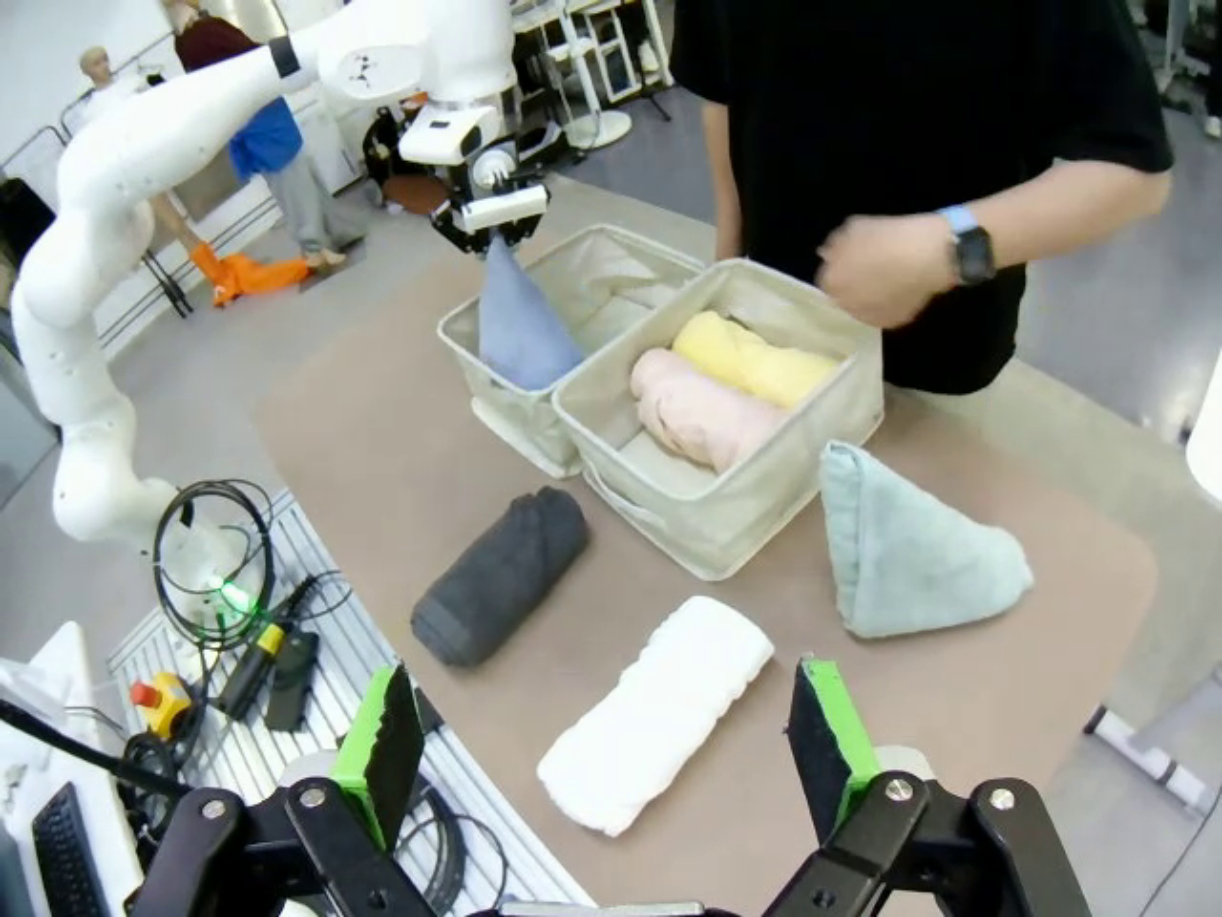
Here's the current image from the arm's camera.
### For someone looking through this camera's viewfinder, is the pale teal towel at x=913, y=564 on their left or right?
right

### Want the pale teal towel at x=913, y=564 farther from the image centre? Push it from which side, left or right?
left

